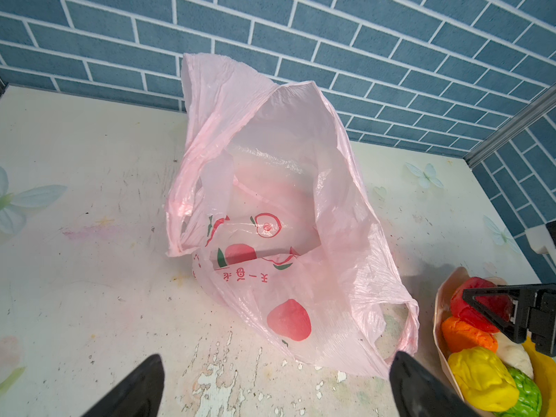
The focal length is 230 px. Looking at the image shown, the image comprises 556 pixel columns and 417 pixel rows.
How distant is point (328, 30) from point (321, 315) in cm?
45.8

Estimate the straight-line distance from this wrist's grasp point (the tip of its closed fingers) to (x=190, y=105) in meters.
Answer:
0.173

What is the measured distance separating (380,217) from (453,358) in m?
0.270

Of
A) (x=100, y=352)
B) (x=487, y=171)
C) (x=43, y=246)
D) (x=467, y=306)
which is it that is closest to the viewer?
(x=100, y=352)

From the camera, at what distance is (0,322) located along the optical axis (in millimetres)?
255

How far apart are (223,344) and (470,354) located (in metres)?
0.341

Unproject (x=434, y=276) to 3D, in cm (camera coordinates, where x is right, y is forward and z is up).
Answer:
(32.6, 47.9, -13.4)

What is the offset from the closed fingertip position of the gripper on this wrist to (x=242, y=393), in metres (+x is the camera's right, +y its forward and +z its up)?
(-0.044, 0.193, -0.163)

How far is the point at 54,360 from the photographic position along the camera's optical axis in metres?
0.250

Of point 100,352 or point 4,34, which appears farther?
point 4,34

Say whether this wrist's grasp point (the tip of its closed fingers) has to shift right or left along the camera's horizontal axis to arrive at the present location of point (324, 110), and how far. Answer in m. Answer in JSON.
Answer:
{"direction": "right", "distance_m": 0.050}

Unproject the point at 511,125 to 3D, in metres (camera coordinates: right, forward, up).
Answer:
(0.672, 0.699, 0.220)

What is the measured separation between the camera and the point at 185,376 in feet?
0.905

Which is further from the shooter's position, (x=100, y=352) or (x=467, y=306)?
(x=467, y=306)

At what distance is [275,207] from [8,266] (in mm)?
375

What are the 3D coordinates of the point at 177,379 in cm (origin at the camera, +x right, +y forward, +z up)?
(-12.3, 27.2, -19.6)

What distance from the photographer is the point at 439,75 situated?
554 millimetres

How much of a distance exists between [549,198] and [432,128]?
0.332 m

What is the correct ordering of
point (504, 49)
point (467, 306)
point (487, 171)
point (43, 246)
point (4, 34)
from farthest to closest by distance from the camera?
1. point (487, 171)
2. point (504, 49)
3. point (4, 34)
4. point (467, 306)
5. point (43, 246)

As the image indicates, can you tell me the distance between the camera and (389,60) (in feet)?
1.671

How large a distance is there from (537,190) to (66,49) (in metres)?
1.099

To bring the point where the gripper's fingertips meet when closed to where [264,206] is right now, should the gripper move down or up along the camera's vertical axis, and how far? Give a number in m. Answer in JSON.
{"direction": "up", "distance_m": 0.058}

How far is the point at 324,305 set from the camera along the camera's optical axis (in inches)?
11.04

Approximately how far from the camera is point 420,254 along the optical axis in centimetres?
50.1

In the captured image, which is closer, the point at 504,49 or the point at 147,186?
the point at 147,186

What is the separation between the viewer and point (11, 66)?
0.427 metres

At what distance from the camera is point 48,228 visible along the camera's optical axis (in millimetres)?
320
